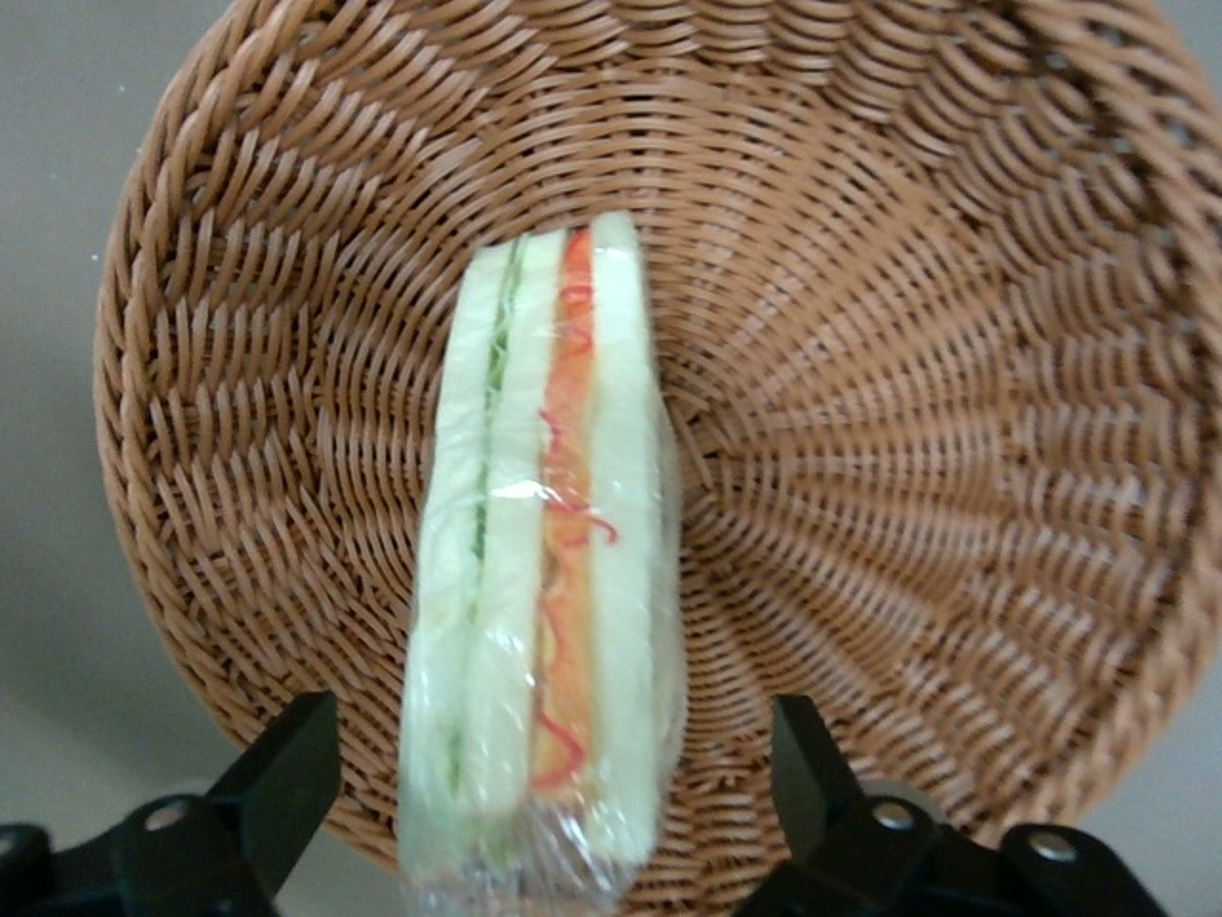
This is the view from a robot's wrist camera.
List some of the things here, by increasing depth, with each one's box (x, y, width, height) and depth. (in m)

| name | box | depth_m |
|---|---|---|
| wrapped sandwich | [399, 212, 286, 701] | 0.137 |
| brown wicker basket | [97, 0, 1125, 913] | 0.202 |

